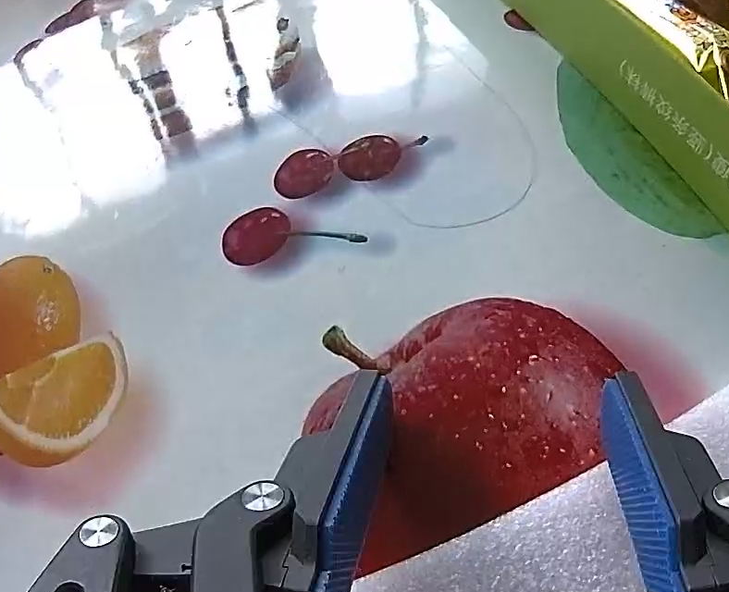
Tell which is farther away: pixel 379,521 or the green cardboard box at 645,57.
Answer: green cardboard box at 645,57
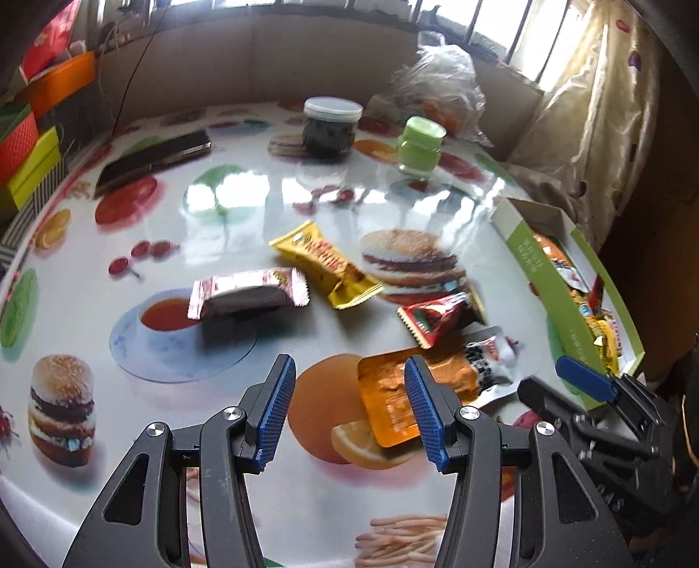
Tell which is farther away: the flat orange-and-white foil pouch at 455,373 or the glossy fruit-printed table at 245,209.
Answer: glossy fruit-printed table
